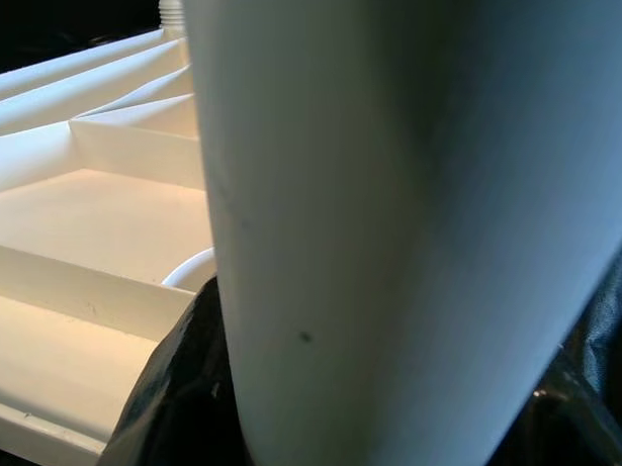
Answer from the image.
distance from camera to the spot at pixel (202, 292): 74 mm
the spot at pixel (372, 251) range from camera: 48 mm
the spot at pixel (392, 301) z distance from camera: 51 mm
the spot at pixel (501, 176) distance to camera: 43 mm
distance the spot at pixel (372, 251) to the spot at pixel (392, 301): 7 mm
